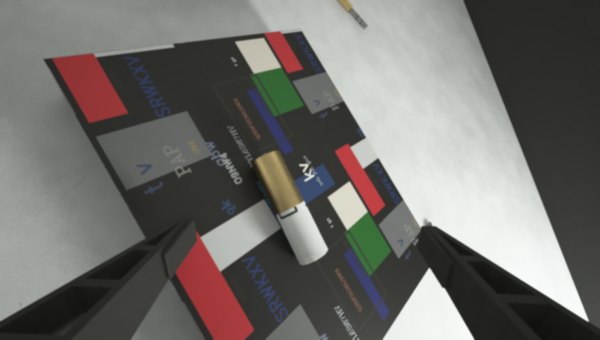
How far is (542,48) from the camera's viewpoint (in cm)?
45.0

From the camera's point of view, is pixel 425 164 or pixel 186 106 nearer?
pixel 186 106

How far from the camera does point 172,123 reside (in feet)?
0.45

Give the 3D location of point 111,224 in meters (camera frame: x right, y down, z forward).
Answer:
(-0.103, 0.030, 0.135)

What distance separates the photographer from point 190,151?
137mm

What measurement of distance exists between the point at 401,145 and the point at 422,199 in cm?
6.5

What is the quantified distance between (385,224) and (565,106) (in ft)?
1.54

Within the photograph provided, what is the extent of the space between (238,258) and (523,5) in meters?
0.69

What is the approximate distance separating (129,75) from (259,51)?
0.288 feet

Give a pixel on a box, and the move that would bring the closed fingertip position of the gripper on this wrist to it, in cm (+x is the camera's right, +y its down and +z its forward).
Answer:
(202, 170), offset (-5.7, -2.8, 2.4)

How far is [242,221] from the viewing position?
138 millimetres

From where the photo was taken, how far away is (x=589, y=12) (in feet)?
1.32

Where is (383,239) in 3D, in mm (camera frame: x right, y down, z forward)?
(62, 52, 185)

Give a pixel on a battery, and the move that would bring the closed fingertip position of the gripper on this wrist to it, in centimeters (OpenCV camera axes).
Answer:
[289, 207], offset (-0.8, -0.8, 2.4)

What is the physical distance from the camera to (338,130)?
0.650 ft

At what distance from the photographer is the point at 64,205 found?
12.8cm

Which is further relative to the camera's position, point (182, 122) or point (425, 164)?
point (425, 164)

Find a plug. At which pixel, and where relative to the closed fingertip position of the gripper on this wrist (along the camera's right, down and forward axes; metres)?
[352, 12], offset (0.063, -0.229, 0.201)

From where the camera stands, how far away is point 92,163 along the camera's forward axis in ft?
0.46

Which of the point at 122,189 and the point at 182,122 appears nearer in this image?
the point at 122,189
